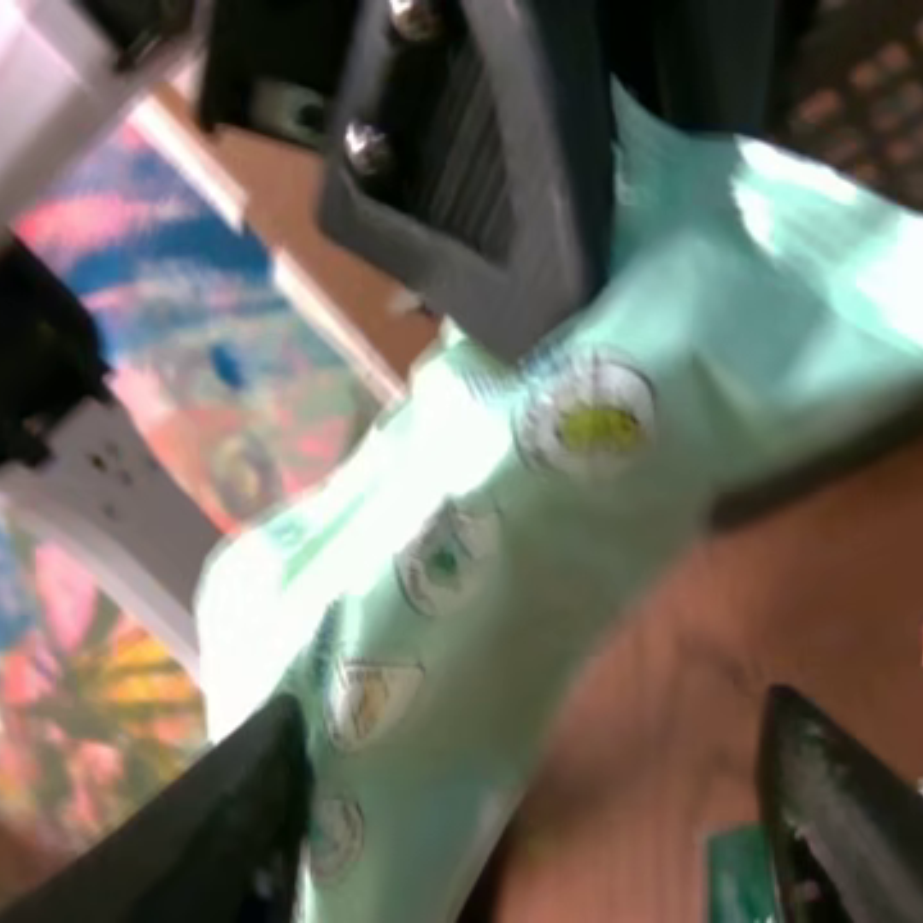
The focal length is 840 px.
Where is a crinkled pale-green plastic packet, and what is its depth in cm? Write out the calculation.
Position in the image: (416, 601)
Opposite edges: (307, 745), (844, 179)
Span in the image = √((844 − 307)² + (745 − 179)²) = 780 px
True span ≈ 7.8 cm
Distance = focal length × true span ÷ span in the image = 840 × 7.8 ÷ 780 = 8.4 cm
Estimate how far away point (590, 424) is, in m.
0.07
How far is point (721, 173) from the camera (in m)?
0.09
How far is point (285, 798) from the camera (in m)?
0.09
